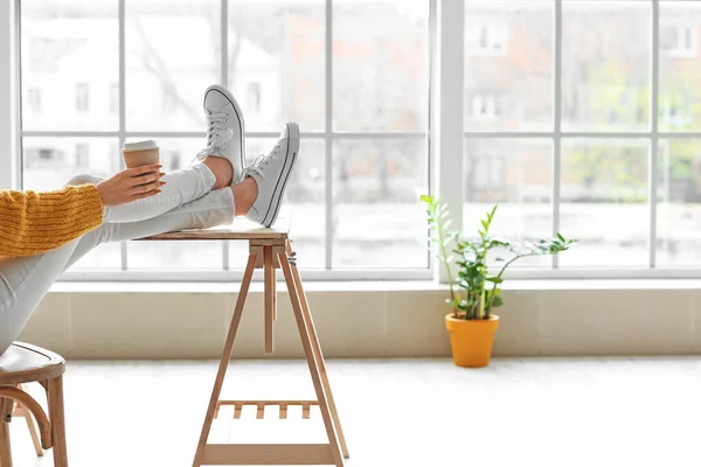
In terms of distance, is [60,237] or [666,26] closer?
[60,237]

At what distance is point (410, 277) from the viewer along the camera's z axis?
4832 mm

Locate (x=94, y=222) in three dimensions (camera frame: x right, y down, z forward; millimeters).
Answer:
(-646, -28, 2510)

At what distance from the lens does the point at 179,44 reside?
473cm

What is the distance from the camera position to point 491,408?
367 centimetres

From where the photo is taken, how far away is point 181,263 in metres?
4.82

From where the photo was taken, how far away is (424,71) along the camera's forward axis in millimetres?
4816

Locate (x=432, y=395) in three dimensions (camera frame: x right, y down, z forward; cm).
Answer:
(32, 63, 387)

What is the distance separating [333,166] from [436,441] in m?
1.86

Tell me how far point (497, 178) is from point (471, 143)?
0.70 feet

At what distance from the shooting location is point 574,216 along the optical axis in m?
4.85

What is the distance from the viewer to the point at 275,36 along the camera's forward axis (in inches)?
187

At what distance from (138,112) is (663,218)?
2593mm

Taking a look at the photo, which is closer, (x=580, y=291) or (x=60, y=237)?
(x=60, y=237)

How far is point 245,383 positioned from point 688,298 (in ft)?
6.85

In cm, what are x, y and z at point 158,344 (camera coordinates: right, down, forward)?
(-86, 50, 448)

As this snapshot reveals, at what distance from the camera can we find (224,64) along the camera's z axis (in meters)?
4.71

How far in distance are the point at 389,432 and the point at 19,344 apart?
4.29 feet

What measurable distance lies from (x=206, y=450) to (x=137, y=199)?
0.75 meters

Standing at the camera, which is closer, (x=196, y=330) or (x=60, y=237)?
(x=60, y=237)

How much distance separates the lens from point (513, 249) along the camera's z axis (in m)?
4.50
